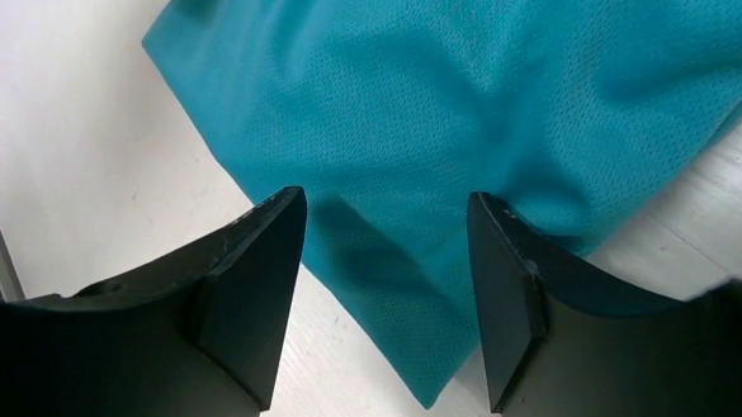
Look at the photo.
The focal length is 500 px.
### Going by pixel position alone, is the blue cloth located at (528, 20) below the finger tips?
No

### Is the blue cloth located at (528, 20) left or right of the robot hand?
Right

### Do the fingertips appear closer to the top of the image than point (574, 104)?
No

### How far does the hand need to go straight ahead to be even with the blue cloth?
1.2 in

